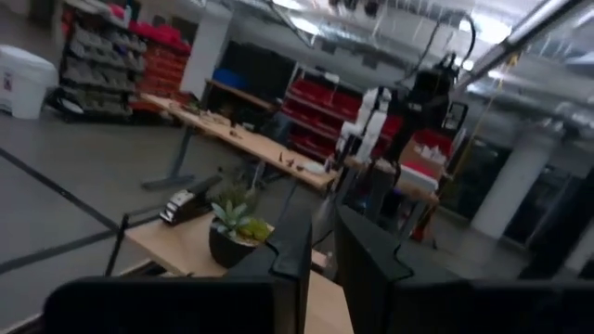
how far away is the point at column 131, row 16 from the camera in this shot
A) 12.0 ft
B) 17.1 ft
A) 12.0 ft
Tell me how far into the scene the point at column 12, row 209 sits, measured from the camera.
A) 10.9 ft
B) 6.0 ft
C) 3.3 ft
B) 6.0 ft
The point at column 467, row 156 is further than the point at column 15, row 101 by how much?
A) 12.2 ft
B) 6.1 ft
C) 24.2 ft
B) 6.1 ft
